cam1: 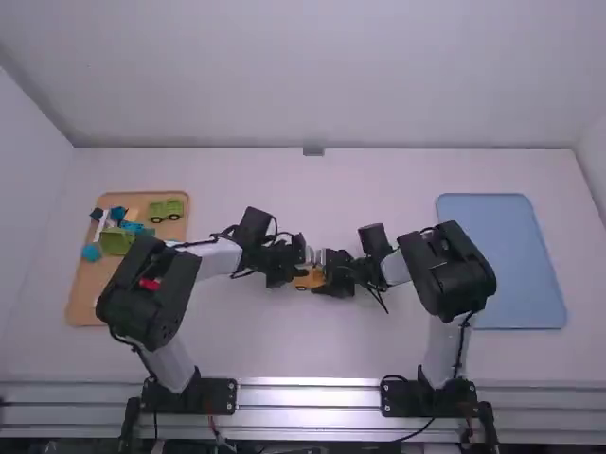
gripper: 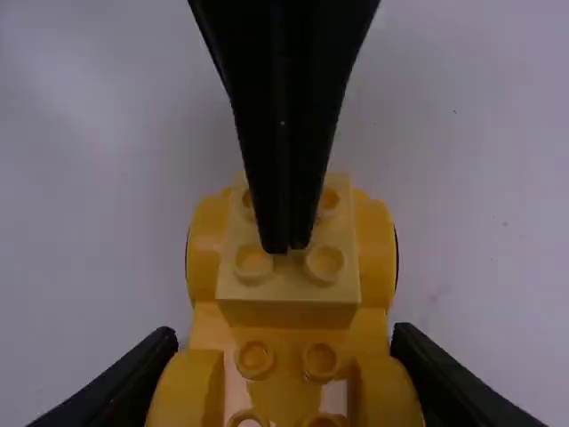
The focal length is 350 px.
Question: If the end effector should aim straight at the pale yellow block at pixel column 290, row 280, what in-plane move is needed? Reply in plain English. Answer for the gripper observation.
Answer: Shift 0.0 cm to the right and 3.0 cm up.

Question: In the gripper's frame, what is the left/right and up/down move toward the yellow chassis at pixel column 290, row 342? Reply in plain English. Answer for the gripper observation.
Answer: Move 0.0 cm to the right and 1.1 cm up to align with the yellow chassis at pixel column 290, row 342.

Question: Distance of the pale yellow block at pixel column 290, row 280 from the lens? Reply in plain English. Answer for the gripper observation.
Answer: It's about 7.2 cm away.

